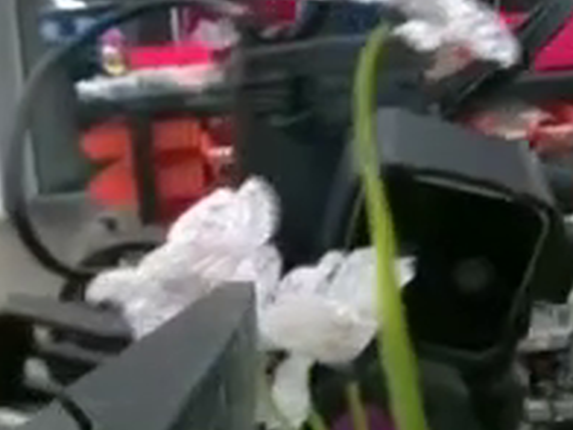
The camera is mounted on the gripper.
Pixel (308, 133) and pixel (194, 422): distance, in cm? 19.0 cm
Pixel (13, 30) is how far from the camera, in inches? 195.3 in
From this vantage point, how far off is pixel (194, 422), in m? 0.078 m
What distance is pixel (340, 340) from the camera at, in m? 0.187 m
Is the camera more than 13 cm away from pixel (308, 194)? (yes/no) yes
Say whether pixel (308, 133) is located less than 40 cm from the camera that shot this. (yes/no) yes
